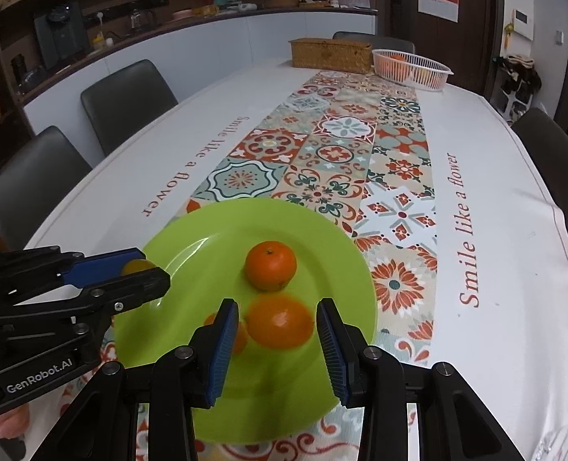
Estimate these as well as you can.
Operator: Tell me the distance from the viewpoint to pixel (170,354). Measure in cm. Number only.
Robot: 7.2
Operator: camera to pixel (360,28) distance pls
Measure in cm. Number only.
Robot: 118.1
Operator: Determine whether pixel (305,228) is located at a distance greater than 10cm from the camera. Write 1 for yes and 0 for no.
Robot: 1
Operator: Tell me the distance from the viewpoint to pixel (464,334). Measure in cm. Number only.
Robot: 16.5
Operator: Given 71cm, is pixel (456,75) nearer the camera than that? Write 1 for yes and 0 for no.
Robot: 0
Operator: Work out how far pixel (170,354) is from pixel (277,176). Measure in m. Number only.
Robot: 0.268
